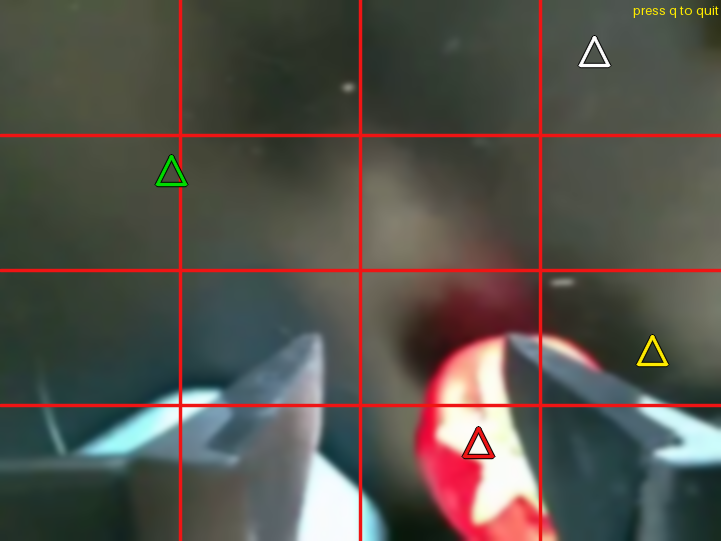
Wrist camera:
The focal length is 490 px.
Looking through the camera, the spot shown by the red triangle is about 14.0 centimetres away.
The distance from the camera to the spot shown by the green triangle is 14.7 centimetres.
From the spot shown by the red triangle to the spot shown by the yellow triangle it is 10.3 centimetres.
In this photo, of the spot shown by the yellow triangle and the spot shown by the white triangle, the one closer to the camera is the spot shown by the white triangle.
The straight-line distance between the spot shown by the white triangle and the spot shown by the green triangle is 12.9 centimetres.
